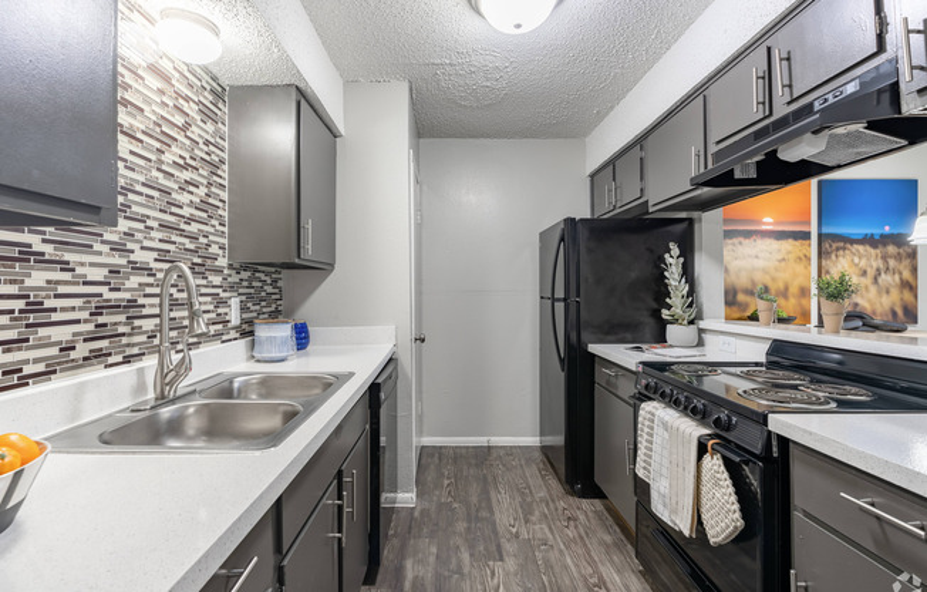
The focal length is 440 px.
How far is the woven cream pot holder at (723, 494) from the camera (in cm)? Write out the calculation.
Opposite edges: (708, 443), (736, 536)
True size ~ 28.8 cm
Size in pixels = sqrt((736 - 708)**2 + (536 - 443)**2) = 97 px
Distance from the camera = focal length * true size / size in pixels = 440 * 28.8 / 97 = 130.6 cm
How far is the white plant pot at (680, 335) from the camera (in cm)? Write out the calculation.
Opposite edges: (665, 335), (699, 335)
True size ~ 18.7 cm
Size in pixels = 699 - 665 = 34 px
Distance from the camera = focal length * true size / size in pixels = 440 * 18.7 / 34 = 242.0 cm
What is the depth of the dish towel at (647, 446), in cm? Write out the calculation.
Opposite edges: (653, 400), (640, 477)
True size ~ 30.8 cm
Size in pixels = sqrt((653 - 640)**2 + (477 - 400)**2) = 78 px
Distance from the camera = focal length * true size / size in pixels = 440 * 30.8 / 78 = 173.7 cm
